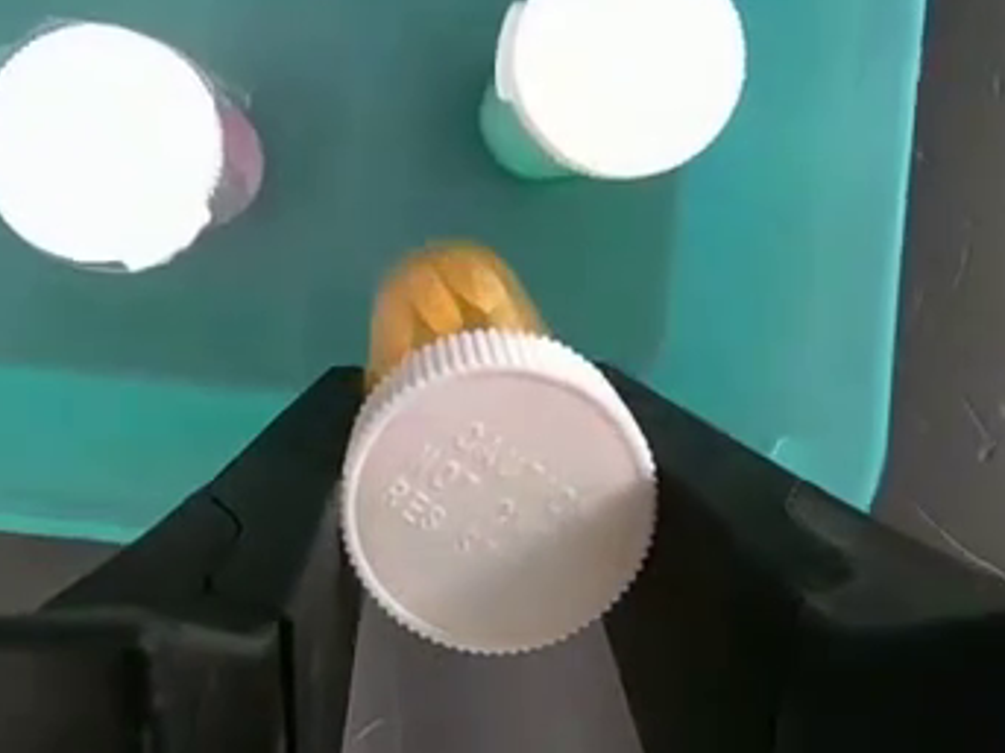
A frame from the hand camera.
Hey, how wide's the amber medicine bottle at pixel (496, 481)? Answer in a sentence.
For the amber medicine bottle at pixel (496, 481), the width is 2.3 centimeters.
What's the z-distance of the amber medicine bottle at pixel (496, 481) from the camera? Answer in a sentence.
Relative to the camera, the amber medicine bottle at pixel (496, 481) sits at a depth of 7.3 centimeters.
